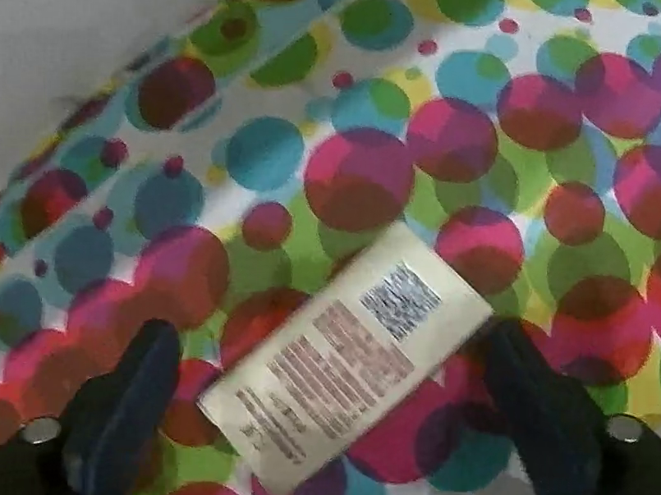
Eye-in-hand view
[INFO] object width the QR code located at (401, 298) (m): 0.012
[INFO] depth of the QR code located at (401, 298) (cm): 10.2
